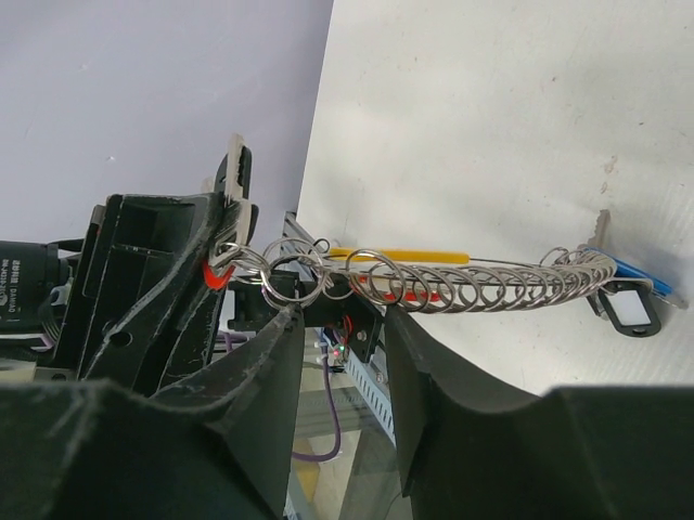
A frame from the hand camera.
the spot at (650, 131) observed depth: 24 cm.
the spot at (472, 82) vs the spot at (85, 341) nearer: The spot at (85, 341).
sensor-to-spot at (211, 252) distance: 15 cm.
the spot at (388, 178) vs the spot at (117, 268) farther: The spot at (388, 178).
